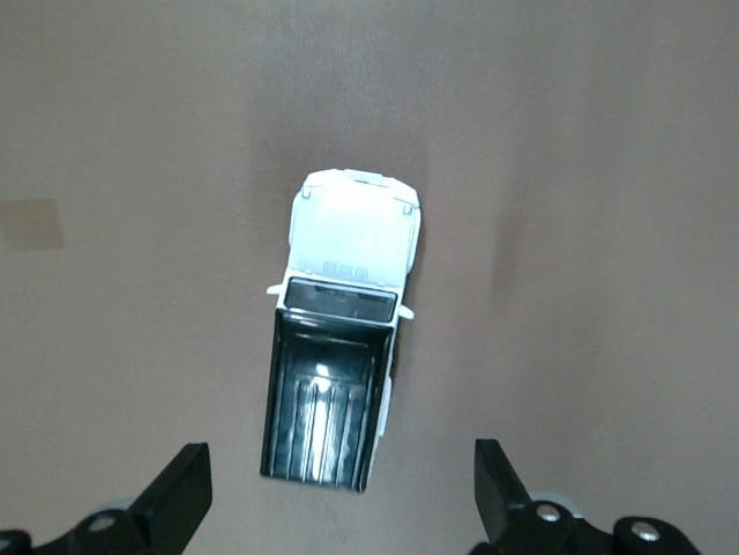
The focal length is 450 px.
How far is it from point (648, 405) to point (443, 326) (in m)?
0.106

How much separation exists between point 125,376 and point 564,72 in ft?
0.813

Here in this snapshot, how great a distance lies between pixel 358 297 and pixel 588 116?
0.121 metres

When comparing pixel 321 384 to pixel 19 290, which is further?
pixel 19 290

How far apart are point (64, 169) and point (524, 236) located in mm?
211

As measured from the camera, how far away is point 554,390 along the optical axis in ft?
0.699

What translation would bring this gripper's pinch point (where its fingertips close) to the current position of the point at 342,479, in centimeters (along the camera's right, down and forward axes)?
(-0.2, 1.5, 1.1)

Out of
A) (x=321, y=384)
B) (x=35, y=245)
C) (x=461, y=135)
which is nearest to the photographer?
(x=321, y=384)

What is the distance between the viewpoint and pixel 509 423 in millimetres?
219

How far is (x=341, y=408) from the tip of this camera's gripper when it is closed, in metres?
0.015

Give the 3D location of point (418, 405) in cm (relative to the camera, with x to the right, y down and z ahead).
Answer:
(2.2, 6.0, 22.0)

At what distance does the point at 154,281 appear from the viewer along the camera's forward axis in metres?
0.213

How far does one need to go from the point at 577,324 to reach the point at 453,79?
0.121 metres

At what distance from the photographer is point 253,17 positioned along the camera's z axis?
0.600 feet

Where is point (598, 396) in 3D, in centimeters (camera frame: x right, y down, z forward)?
(10.8, 5.4, 21.2)

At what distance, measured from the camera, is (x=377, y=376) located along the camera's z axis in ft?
0.545

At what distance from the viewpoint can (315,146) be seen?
19.3 cm

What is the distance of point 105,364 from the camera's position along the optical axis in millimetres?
226

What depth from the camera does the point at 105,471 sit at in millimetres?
241

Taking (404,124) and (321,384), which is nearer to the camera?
(321,384)

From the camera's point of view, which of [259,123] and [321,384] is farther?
[259,123]

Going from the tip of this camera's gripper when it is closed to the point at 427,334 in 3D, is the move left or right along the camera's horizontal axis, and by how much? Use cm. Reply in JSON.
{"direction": "right", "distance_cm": 3.6}

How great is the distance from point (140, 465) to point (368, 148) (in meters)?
0.204

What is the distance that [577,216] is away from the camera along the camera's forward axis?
0.193 metres

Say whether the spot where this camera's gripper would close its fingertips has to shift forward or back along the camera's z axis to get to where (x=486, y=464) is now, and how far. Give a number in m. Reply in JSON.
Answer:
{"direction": "back", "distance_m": 0.033}

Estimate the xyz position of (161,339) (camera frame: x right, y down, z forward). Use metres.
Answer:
(-0.105, 0.028, 0.220)

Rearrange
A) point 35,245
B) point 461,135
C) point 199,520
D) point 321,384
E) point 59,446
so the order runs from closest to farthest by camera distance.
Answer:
point 199,520, point 321,384, point 461,135, point 35,245, point 59,446
